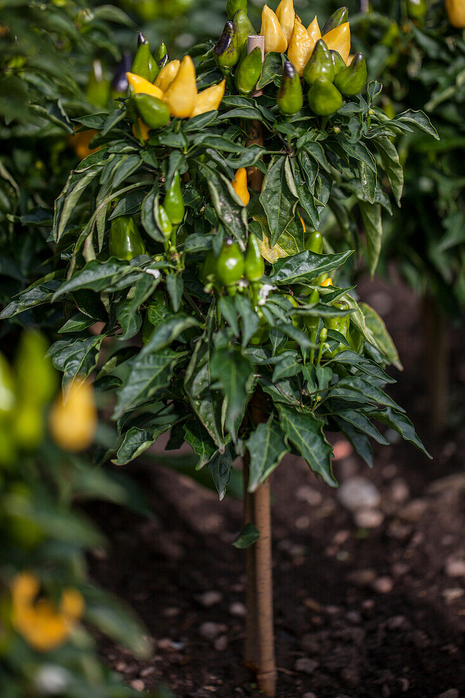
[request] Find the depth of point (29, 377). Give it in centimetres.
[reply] 38.6 cm
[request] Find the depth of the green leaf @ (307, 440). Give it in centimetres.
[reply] 49.4 cm
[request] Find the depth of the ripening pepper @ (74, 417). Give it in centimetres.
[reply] 38.5 cm
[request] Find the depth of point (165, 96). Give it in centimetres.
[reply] 49.7 cm
